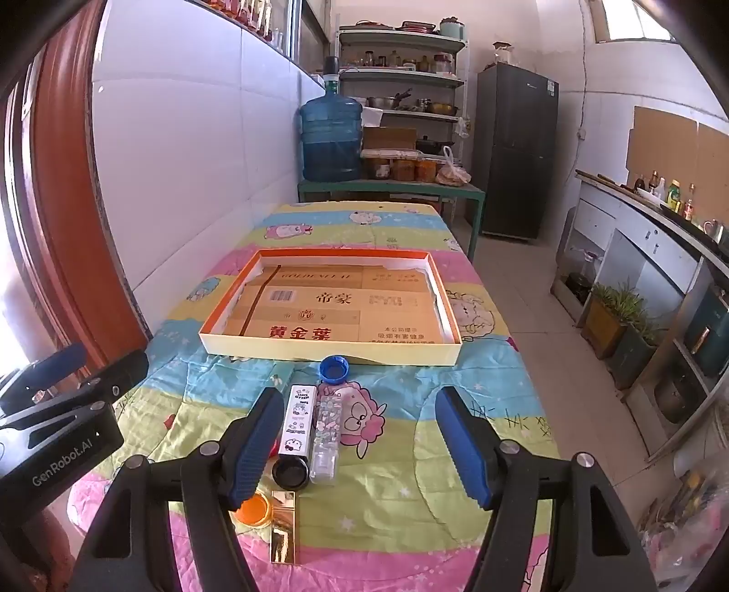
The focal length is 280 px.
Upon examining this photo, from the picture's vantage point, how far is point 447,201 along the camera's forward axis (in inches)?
80.71

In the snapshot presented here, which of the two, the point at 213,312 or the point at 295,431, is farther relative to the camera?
the point at 213,312

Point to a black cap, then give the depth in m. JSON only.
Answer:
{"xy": [290, 471], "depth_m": 0.202}

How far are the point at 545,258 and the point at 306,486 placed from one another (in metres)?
2.274

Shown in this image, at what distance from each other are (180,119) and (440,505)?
61.2cm

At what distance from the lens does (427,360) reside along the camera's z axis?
296mm

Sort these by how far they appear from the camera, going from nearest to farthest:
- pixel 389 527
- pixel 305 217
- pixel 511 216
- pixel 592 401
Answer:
pixel 389 527 → pixel 305 217 → pixel 592 401 → pixel 511 216

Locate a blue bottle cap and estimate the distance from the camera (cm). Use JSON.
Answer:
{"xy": [333, 368], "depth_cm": 29.3}

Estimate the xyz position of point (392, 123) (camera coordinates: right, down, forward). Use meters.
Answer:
(0.255, -1.606, 1.892)

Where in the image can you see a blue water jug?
(331, 136)

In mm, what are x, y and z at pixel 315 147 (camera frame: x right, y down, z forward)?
(-195, -729, 1025)

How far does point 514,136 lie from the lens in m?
1.520

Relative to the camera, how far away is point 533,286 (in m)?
1.461

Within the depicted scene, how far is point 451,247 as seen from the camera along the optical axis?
569 millimetres

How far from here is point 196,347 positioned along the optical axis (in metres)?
0.315

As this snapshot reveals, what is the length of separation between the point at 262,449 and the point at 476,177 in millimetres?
2371

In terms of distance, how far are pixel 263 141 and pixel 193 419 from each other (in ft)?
2.462

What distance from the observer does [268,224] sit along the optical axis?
68.3 centimetres

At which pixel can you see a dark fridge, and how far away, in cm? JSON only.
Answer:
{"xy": [515, 150], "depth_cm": 159.2}

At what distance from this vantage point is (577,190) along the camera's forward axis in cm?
149.8

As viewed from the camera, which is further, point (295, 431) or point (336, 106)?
point (336, 106)

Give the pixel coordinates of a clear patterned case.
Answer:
(327, 437)

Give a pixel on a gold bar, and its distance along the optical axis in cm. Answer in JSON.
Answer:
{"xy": [283, 528], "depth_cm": 16.3}
